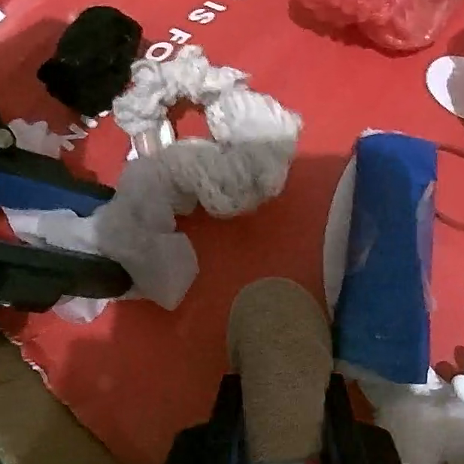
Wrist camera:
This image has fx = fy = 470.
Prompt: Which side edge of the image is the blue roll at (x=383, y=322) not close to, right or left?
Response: left

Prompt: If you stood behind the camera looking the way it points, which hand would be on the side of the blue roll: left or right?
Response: right

